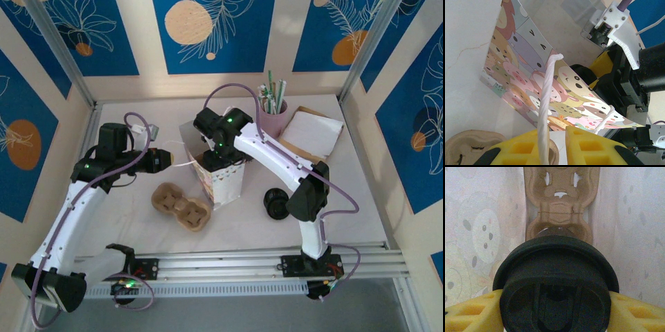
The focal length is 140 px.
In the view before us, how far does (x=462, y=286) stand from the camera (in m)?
0.097

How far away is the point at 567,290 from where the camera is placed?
3.01 inches

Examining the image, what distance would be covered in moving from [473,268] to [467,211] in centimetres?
4.5

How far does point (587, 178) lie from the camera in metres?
0.226

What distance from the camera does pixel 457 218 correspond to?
0.091m

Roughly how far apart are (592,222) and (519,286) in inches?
8.13

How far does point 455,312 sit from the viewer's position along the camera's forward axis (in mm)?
65

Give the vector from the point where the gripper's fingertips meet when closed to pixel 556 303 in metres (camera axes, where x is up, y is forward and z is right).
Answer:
(0.003, -0.017, 0.000)

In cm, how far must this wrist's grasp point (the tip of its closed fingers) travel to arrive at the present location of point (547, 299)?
1.8

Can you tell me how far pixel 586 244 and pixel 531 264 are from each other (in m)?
0.035

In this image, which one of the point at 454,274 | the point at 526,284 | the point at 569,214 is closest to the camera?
the point at 526,284

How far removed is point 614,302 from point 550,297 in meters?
0.037

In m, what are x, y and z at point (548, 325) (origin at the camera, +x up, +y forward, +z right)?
(-0.045, 0.081, -0.003)

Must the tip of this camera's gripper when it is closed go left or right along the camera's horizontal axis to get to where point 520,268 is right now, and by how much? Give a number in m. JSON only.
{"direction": "left", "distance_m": 0.021}

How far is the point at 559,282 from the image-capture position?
0.219 feet

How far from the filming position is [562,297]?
0.078m

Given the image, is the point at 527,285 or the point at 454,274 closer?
the point at 527,285

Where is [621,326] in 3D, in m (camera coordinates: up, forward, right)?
(-0.041, 0.070, 0.035)

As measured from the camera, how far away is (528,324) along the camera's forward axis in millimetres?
80

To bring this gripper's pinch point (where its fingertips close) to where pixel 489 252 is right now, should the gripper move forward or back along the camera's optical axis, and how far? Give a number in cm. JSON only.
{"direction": "forward", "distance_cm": 3.7}

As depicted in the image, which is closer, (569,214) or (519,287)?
(519,287)

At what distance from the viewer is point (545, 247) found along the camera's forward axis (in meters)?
0.079

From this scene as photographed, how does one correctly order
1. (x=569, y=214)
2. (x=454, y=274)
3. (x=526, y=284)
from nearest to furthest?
(x=526, y=284) → (x=454, y=274) → (x=569, y=214)

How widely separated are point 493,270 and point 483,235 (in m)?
0.039

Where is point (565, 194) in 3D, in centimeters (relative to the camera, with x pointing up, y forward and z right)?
(9.8, 23.8, 1.9)

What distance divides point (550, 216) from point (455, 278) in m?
0.158

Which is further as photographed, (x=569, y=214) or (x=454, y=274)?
(x=569, y=214)
